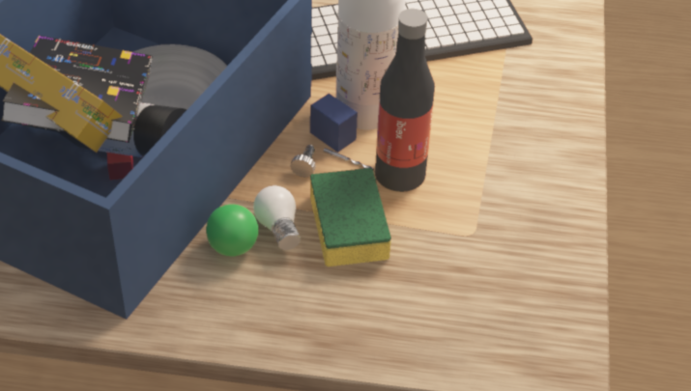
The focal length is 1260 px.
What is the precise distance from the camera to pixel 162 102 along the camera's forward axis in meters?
1.538

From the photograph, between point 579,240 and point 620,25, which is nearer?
point 579,240

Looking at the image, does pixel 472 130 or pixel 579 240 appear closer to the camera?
pixel 579 240

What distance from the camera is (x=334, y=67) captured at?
5.189 feet

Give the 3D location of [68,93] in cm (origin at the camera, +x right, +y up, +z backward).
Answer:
(-28.7, 10.6, -129.9)

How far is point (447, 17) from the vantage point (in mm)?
1650

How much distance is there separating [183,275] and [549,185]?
0.437 m

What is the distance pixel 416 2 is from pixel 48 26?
1.584 ft

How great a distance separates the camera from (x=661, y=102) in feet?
8.349

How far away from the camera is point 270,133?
4.876 feet

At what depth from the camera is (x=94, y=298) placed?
132.0 cm

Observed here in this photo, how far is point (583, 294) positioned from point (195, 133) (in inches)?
17.61

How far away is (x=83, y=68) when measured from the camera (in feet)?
4.601

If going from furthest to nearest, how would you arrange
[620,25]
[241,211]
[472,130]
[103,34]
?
[620,25] > [103,34] > [472,130] > [241,211]

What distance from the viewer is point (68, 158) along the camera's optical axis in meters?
1.473

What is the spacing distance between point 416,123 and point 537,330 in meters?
0.259

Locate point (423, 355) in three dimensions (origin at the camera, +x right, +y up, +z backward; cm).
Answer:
(8.0, -16.5, -129.6)
